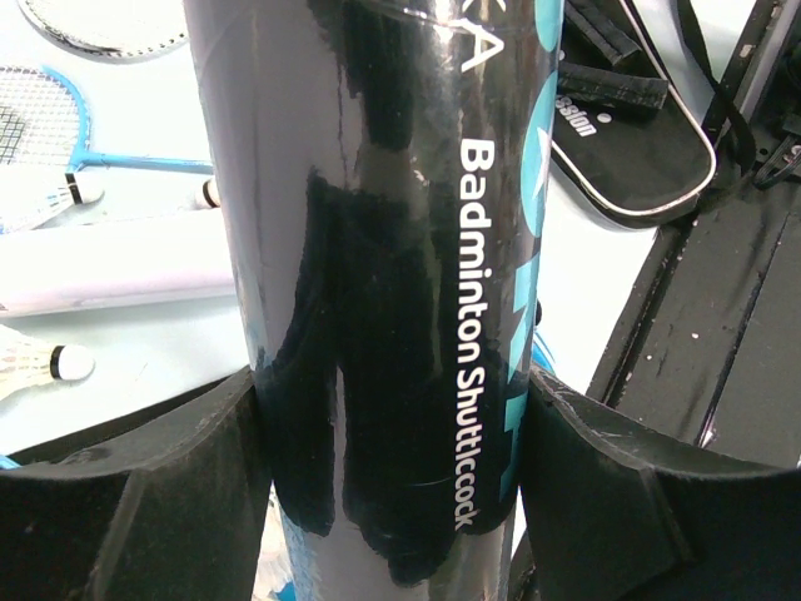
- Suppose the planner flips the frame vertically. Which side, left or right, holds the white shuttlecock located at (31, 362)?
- Left
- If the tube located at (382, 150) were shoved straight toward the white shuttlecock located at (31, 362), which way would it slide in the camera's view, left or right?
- Left
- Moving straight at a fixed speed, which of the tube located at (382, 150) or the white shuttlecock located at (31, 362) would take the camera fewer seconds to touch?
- The tube
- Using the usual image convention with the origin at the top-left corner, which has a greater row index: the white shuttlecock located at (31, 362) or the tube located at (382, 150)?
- The white shuttlecock
